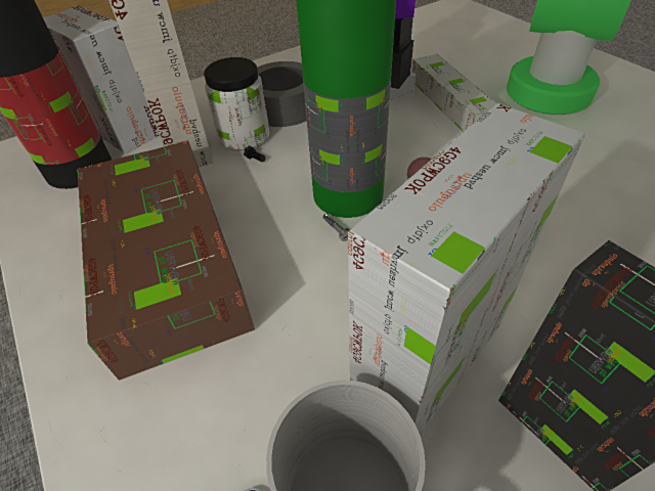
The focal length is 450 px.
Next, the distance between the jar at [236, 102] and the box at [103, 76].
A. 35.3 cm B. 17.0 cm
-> B.
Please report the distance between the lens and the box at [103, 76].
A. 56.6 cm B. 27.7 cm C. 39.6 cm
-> A.
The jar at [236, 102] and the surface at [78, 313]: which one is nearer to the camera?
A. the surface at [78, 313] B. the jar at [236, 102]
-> A.
